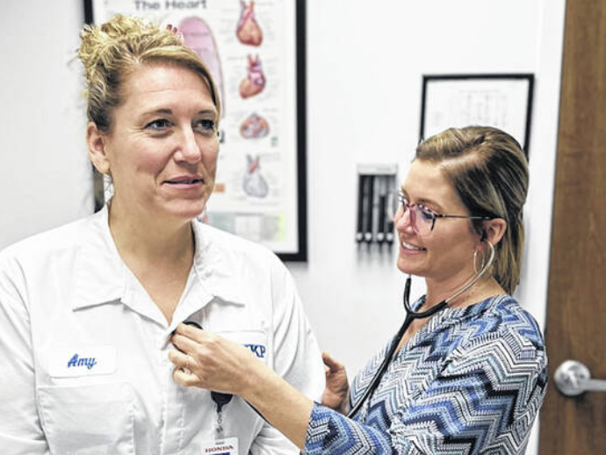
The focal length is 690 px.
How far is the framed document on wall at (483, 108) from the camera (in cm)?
180.0
